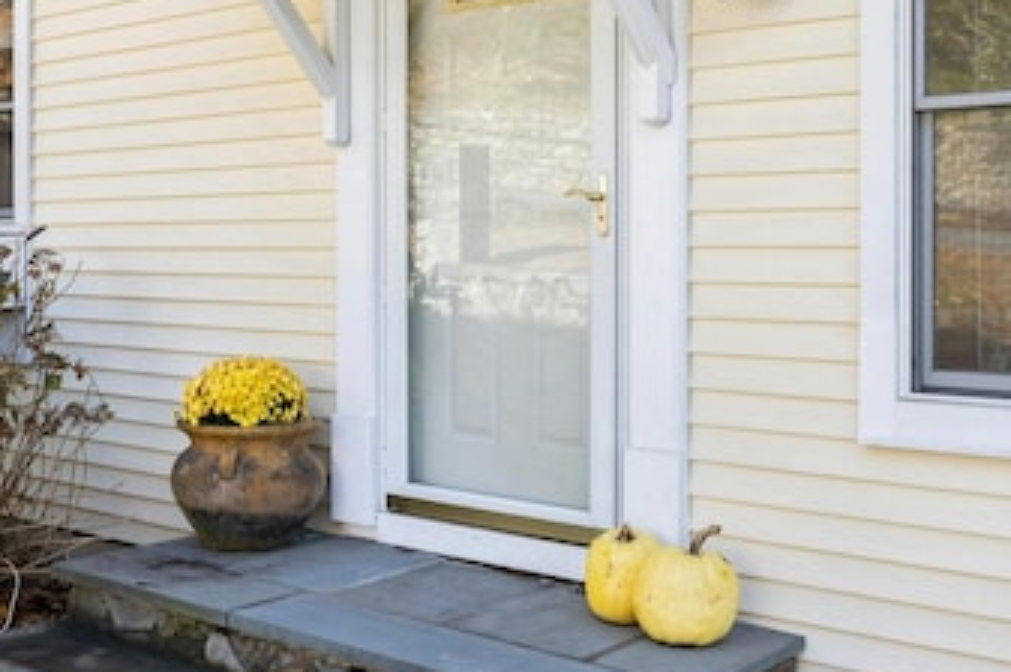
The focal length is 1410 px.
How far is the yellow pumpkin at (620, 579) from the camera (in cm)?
368.9
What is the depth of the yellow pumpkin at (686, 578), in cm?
351.6
